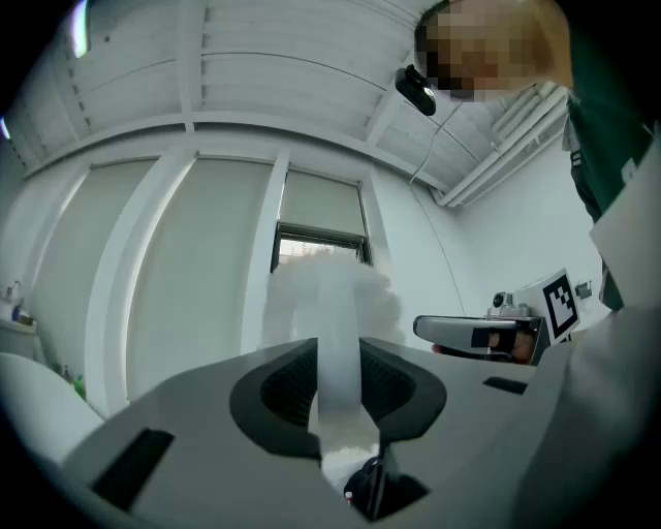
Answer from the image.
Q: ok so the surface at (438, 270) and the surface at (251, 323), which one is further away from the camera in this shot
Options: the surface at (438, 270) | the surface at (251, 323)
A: the surface at (438, 270)
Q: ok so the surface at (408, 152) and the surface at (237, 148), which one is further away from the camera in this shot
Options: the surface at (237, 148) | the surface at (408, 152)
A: the surface at (408, 152)
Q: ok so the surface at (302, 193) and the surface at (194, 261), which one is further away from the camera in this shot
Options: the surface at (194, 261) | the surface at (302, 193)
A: the surface at (302, 193)
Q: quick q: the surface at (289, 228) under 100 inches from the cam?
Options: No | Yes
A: Yes
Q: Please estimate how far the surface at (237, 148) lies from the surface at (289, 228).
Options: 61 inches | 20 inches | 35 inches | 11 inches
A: 35 inches
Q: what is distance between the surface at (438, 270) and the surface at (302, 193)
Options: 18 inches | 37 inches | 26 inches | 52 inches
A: 52 inches
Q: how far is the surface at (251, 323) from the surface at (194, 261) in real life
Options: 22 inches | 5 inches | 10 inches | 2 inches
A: 22 inches
